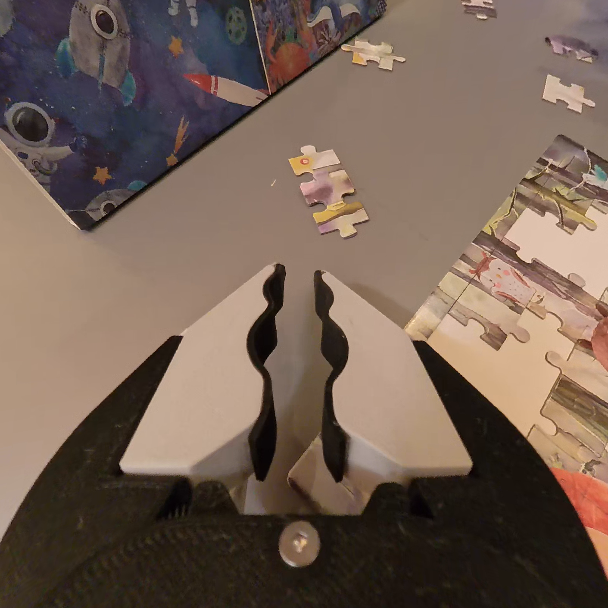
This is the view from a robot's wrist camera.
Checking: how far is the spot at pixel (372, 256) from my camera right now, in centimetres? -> Roughly 19.7 centimeters.
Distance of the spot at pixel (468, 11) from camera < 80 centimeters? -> Yep.
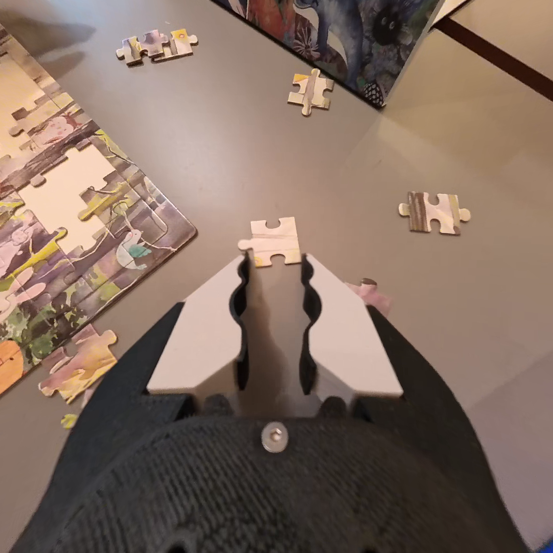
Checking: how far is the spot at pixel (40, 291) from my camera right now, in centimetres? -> Roughly 15.0 centimeters.
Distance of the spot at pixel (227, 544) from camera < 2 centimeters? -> Nope.
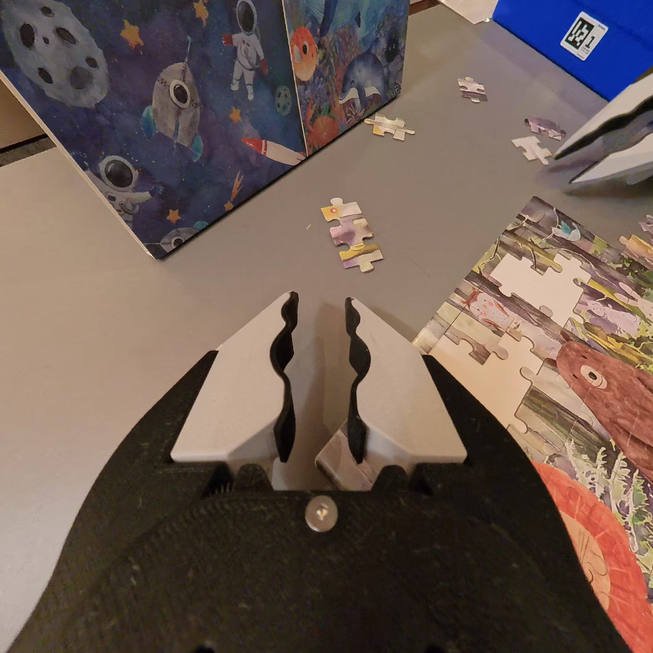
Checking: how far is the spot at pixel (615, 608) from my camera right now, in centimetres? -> Roughly 13.6 centimeters.
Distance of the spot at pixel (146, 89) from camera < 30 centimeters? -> Yep.
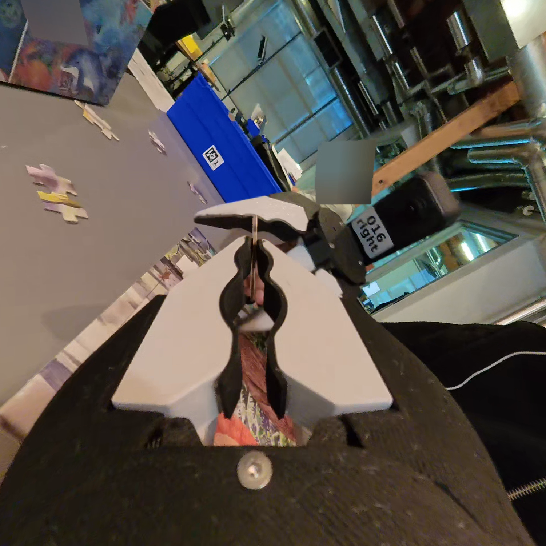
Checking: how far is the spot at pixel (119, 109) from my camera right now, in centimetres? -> Roughly 37.2 centimeters.
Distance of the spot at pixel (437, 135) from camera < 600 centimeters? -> Yep.
